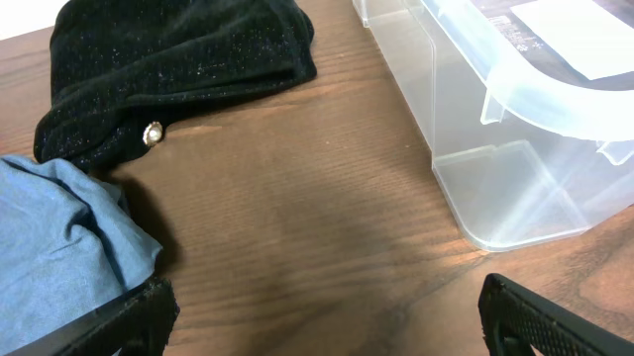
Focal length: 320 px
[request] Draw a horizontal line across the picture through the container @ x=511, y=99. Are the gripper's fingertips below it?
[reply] Yes.
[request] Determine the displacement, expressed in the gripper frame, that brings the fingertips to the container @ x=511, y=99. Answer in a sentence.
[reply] From the current fingertip position, the container @ x=511, y=99 is reached by moving 2.6 inches to the right, 1.9 inches up and 1.5 inches forward.
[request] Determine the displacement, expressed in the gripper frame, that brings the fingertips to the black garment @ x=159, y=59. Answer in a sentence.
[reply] From the current fingertip position, the black garment @ x=159, y=59 is reached by moving 5.3 inches to the left, 1.7 inches up and 8.4 inches forward.
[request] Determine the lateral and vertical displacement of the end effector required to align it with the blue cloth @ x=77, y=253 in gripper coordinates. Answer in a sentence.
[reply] To line the gripper up with the blue cloth @ x=77, y=253 in its own frame, it should move 5.1 inches to the left and 1.6 inches down.
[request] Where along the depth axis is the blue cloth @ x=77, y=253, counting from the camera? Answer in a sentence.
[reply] The z-distance from the camera to the blue cloth @ x=77, y=253 is 6.8 inches.
